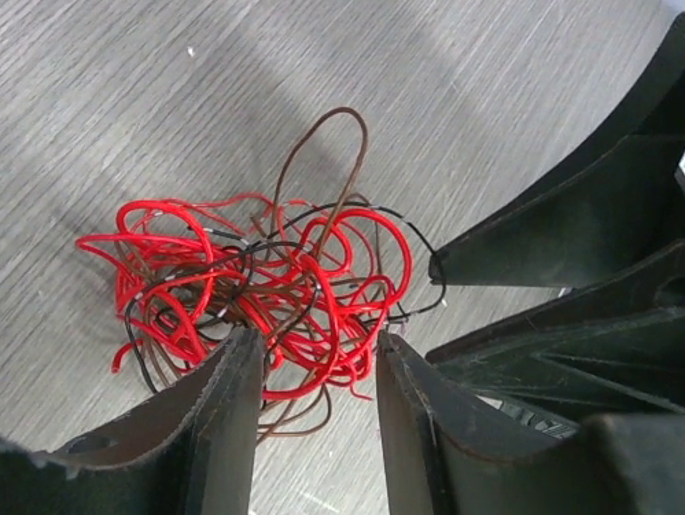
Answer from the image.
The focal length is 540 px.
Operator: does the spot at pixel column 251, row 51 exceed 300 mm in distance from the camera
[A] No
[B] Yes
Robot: A
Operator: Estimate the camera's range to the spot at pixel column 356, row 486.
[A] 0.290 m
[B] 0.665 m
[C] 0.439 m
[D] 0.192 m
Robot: A
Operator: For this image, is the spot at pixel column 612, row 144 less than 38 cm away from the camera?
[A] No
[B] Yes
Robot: B
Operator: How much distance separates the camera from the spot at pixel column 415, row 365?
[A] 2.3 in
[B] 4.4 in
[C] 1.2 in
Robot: B
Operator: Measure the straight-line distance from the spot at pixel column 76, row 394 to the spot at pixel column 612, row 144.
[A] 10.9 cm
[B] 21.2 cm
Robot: B
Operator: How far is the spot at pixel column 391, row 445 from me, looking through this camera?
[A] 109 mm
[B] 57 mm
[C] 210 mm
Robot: A
